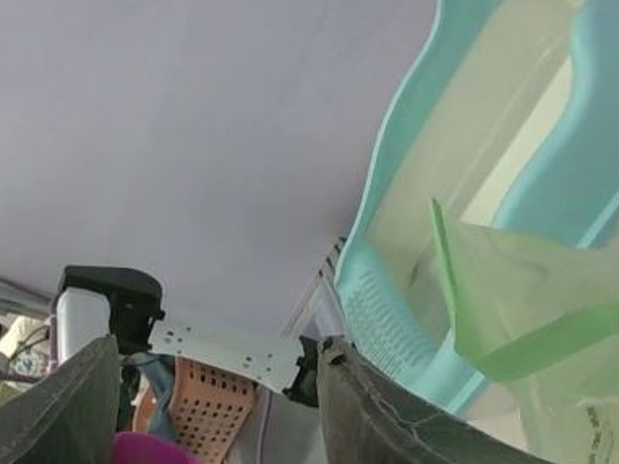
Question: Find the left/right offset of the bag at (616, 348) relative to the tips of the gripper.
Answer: 183 millimeters to the right

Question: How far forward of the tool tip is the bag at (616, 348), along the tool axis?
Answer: 75 millimeters

